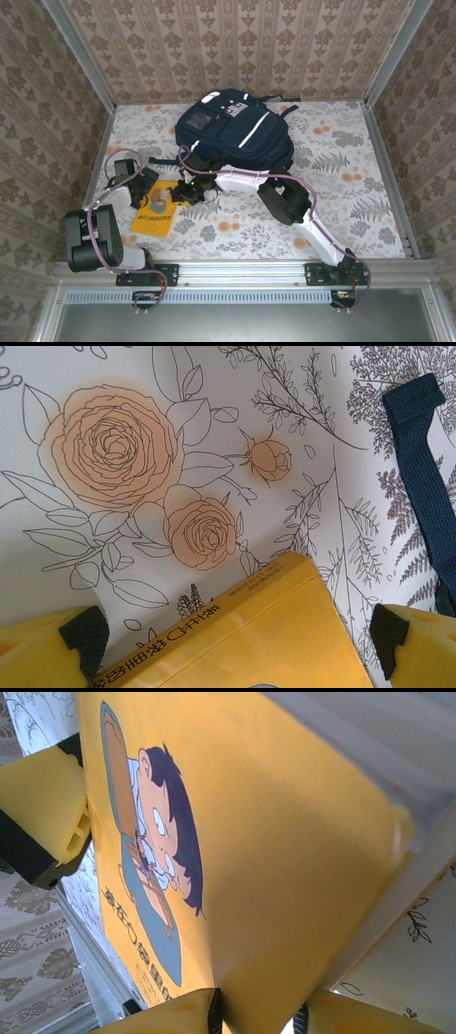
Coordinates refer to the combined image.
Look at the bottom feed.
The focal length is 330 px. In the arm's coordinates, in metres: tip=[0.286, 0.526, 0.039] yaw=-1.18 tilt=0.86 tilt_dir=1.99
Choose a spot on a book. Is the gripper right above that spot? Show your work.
Book: at (258, 843)
Where the gripper would land: (256, 1001)
Error right in the image: about 0.000 m
Error up in the image: about 0.048 m
Image right, in the arm's axes = (cos(yaw), sin(yaw)) = (cos(-1.18), sin(-1.18)) = (0.381, -0.925)
Image up, in the arm's axes = (-sin(yaw), cos(yaw)) = (0.925, 0.381)
Move = error right * image right + error up * image up = 0.000 * (0.381, -0.925) + 0.048 * (0.925, 0.381) = (0.044, 0.018) m
Goal = tip + move = (0.286, 0.526) + (0.044, 0.018) = (0.330, 0.544) m
Length of the move = sqrt(0.044^2 + 0.018^2) = 0.048 m
Lined up (within 0.02 m)? 0.048 >= 0.02, so no
